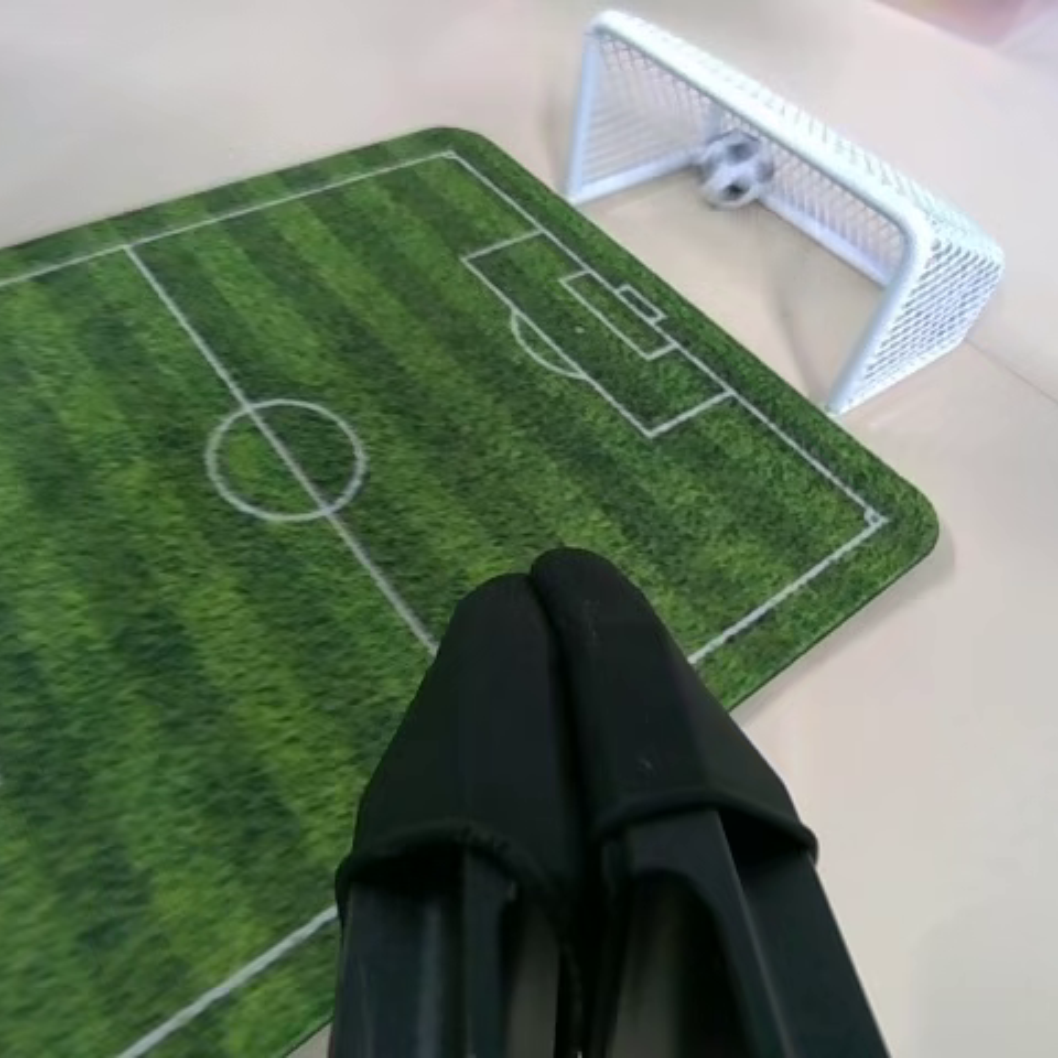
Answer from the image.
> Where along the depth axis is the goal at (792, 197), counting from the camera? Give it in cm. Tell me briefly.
Roughly 28.7 cm.
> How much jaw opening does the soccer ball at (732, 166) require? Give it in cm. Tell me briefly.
Something like 2.3 cm.
